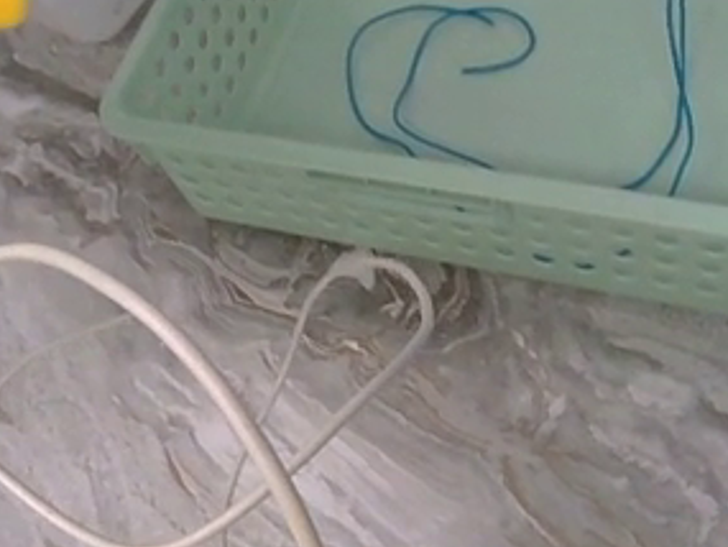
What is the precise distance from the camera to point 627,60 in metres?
0.441

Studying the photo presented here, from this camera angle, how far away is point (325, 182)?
1.215 feet

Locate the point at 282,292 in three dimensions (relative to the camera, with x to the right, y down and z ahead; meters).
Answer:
(-0.035, 0.008, 0.425)

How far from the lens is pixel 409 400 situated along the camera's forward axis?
1.269ft

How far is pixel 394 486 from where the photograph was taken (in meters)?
0.371

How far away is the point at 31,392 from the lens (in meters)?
0.428

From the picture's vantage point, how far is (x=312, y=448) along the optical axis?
38.5 centimetres

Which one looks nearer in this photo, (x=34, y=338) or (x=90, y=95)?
(x=34, y=338)

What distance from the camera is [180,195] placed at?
18.27 inches

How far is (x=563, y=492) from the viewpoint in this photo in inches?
14.01

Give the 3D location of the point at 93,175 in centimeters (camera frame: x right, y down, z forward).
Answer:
(-13.2, -4.8, 48.3)

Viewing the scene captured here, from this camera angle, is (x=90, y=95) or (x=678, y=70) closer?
(x=678, y=70)

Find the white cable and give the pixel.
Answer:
[19, 261]

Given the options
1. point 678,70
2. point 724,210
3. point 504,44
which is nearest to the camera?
point 724,210

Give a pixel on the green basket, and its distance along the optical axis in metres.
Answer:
[478,226], 0.368 metres

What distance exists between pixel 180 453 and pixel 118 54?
23.1cm

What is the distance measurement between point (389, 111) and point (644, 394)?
174mm

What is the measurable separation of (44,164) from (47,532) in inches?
7.51

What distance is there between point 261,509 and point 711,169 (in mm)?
222

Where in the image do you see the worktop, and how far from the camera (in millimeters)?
(657, 443), 358 millimeters
